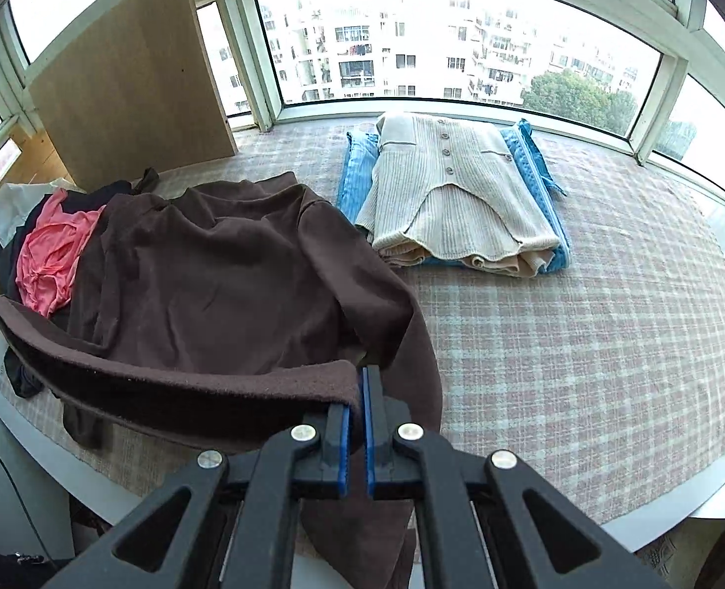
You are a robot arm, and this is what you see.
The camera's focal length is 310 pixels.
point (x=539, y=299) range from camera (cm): 33.2
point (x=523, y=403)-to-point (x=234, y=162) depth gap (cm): 23.0
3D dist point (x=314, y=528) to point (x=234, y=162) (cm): 58.6
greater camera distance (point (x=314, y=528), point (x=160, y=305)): point (x=160, y=305)
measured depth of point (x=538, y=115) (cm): 49.5
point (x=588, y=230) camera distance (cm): 37.0
